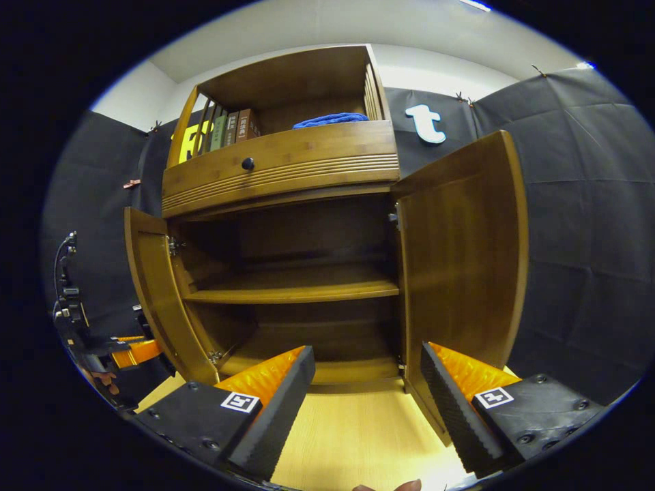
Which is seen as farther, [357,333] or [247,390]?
[357,333]

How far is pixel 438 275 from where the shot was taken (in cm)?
23.9

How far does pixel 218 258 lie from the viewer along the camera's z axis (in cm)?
67.9

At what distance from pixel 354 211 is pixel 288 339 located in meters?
0.588

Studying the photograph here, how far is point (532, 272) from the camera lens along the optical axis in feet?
2.065

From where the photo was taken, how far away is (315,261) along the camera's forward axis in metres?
0.799

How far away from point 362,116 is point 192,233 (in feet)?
1.835

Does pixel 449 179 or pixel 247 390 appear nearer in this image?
pixel 247 390

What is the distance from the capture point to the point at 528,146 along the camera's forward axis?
1.839 feet

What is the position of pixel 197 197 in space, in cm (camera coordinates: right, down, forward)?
(-28.6, -11.7, 40.5)

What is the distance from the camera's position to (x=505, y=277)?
4.65 inches

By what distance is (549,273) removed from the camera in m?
0.527

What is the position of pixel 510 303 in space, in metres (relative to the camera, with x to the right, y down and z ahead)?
(0.129, 0.047, 0.111)

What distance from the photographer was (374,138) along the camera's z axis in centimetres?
35.9

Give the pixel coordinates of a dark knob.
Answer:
[248, 164]

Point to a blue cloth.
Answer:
(331, 121)

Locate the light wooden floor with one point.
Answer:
[355,436]

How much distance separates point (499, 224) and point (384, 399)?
0.566 meters

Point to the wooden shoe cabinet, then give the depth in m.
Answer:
(280, 170), 0.383 m

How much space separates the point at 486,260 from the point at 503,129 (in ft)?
3.813

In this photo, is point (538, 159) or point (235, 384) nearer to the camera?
point (235, 384)
